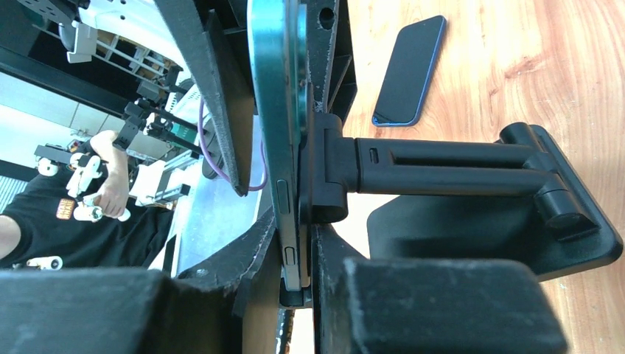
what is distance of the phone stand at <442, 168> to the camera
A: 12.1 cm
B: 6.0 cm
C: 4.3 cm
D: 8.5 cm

A

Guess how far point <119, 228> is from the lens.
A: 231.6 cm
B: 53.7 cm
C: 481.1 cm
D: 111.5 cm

D

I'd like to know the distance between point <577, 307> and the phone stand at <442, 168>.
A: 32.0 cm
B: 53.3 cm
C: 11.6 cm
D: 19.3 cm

D

